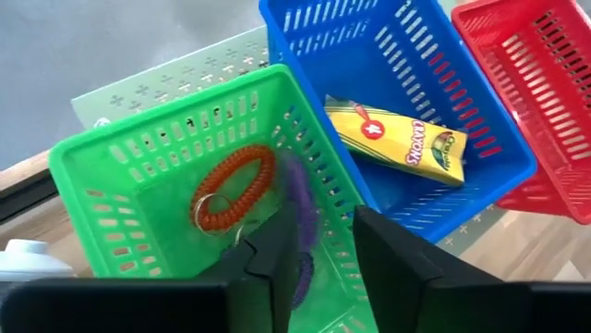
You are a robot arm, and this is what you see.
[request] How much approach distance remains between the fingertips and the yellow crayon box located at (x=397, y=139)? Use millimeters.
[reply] 88 millimeters
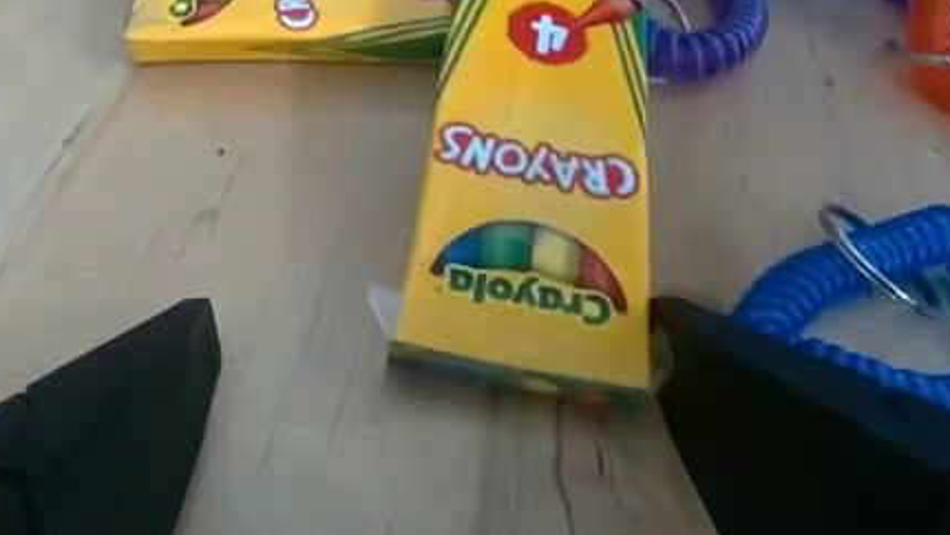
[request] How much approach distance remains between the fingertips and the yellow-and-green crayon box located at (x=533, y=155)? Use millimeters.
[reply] 15 millimeters
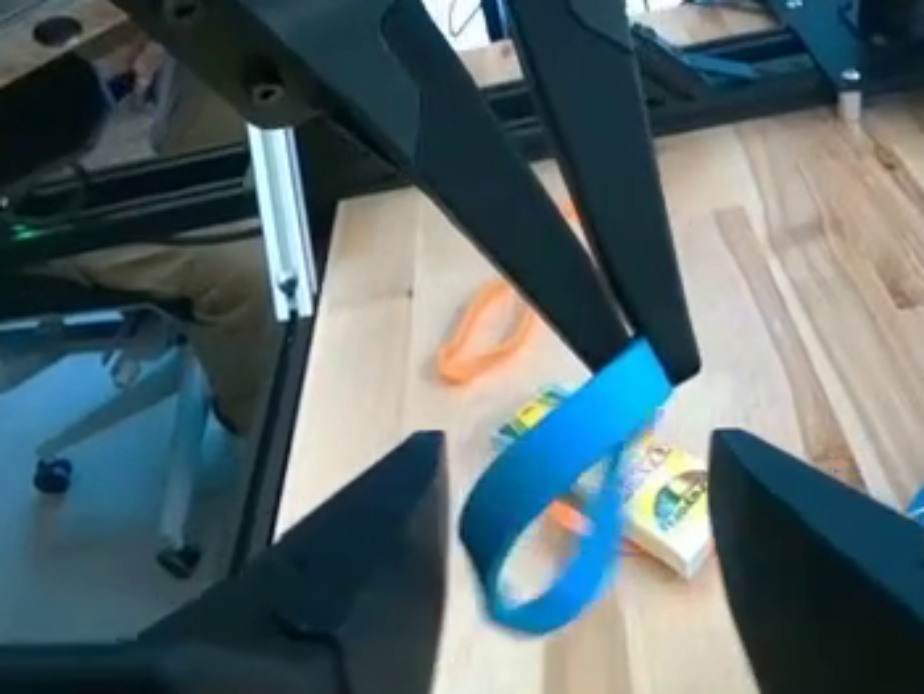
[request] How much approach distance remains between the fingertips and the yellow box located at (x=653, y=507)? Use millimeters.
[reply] 161 millimeters
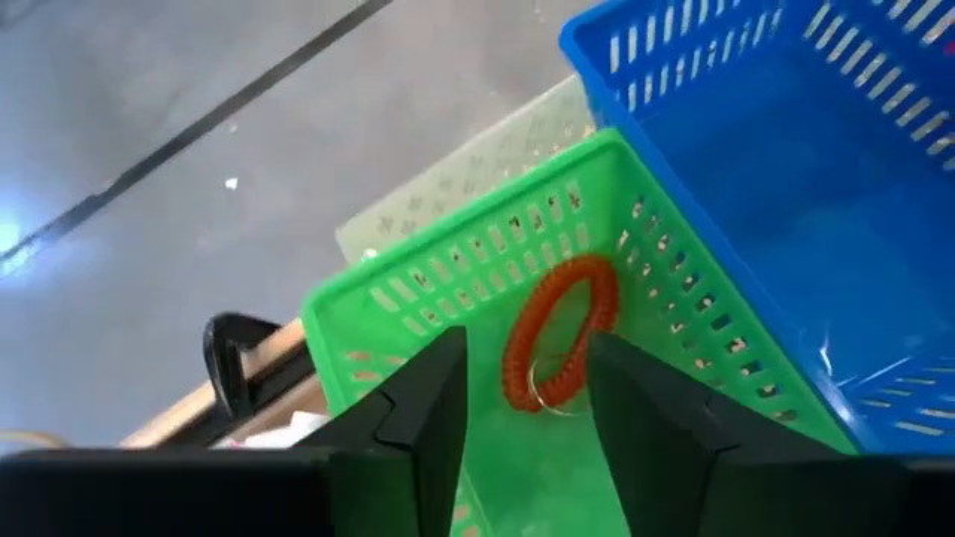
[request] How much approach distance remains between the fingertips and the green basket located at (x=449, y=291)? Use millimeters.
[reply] 63 millimeters
